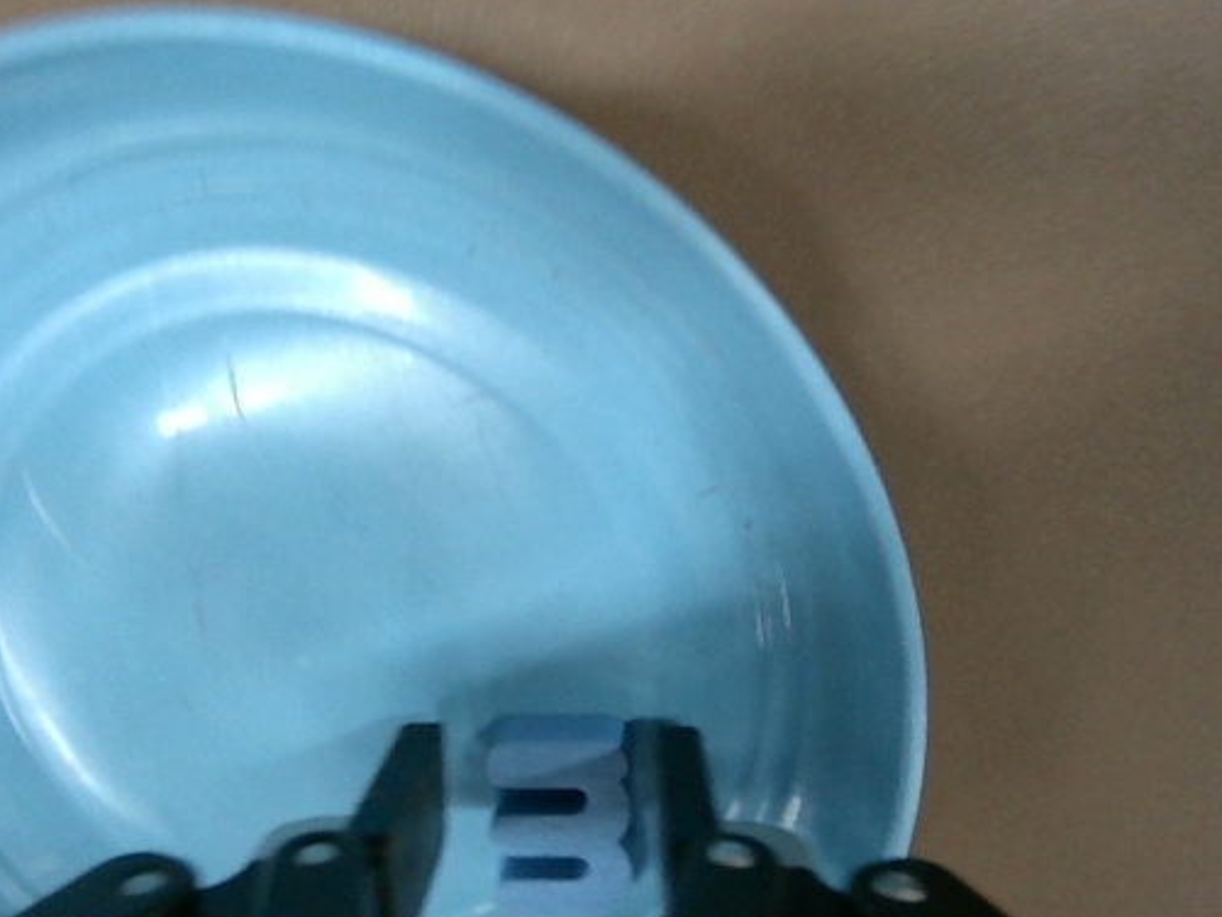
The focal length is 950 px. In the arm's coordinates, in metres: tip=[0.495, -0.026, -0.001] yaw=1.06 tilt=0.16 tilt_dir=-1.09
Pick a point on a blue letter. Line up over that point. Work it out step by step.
Blue letter: at (554, 818)
Where the gripper would land: (545, 814)
Error right in the picture ≈ 0.002 m
Error up in the picture ≈ 0.005 m
Picture right, in the arm's axes = (cos(yaw), sin(yaw)) = (cos(1.06), sin(1.06)) = (0.489, 0.872)
Picture up, in the arm's axes = (-sin(yaw), cos(yaw)) = (-0.872, 0.489)
Move = error right * picture right + error up * picture up = 0.002 * (0.489, 0.872) + 0.005 * (-0.872, 0.489) = (-0.003, 0.004) m
Target = tip + move = (0.495, -0.026) + (-0.003, 0.004) = (0.492, -0.022) m
Length of the move = sqrt((-0.003)^2 + 0.004^2) = 0.005 m
Lined up to begin with (within 0.02 m)? 0.005 < 0.02, so yes
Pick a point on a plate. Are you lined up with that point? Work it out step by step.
Plate: at (306, 474)
Where the gripper would land: (545, 814)
Error right in the picture ≈ -0.037 m
Error up in the picture ≈ 0.060 m
Picture right, in the arm's axes = (cos(yaw), sin(yaw)) = (cos(1.06), sin(1.06)) = (0.489, 0.872)
Picture up, in the arm's axes = (-sin(yaw), cos(yaw)) = (-0.872, 0.489)
Move = error right * picture right + error up * picture up = -0.037 * (0.489, 0.872) + 0.060 * (-0.872, 0.489) = (-0.070, -0.003) m
Target = tip + move = (0.495, -0.026) + (-0.070, -0.003) = (0.425, -0.029) m
Length of the move = sqrt((-0.070)^2 + (-0.003)^2) = 0.070 m
Lined up (within 0.02 m)? 0.070 >= 0.02, so no
